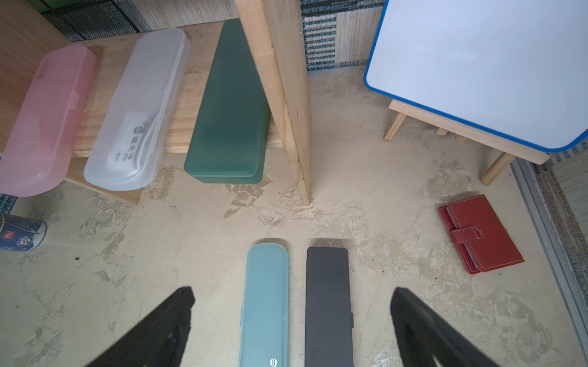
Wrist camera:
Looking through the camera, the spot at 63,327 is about 392 mm away.
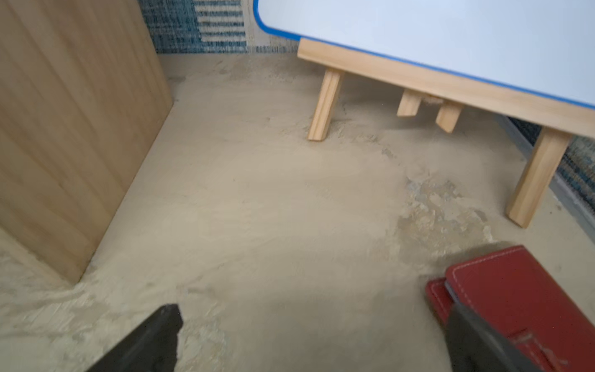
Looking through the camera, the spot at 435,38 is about 189 mm away.
